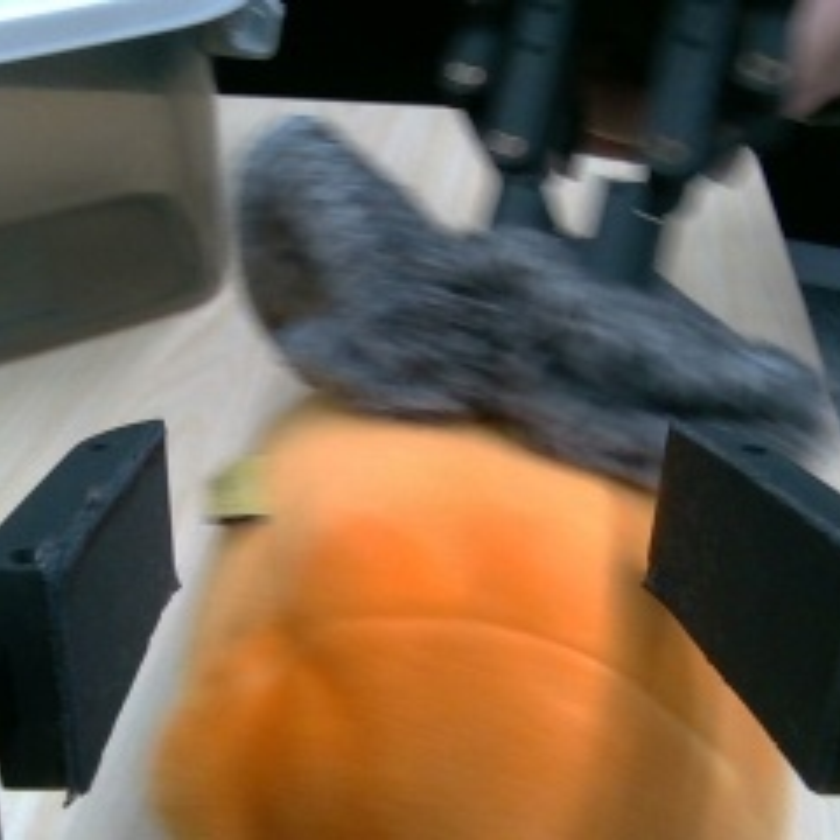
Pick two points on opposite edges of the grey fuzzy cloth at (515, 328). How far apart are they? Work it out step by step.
Physical size ≈ 3.8 cm
Opposite edges: (474, 417), (557, 239)
Size in the image = √((557 − 474)² + (417 − 239)²) = 196 px
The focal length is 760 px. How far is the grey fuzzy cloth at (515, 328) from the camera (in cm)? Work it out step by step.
Depth = focal length × physical size / size in the image = 760 × 3.8 / 196 = 14.7 cm
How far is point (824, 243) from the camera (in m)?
1.18
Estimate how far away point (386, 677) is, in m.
0.11
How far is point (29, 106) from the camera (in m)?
0.25
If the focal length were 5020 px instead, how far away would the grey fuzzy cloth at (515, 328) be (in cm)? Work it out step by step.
Depth = focal length × physical size / size in the image = 5020 × 3.8 / 196 = 97.3 cm
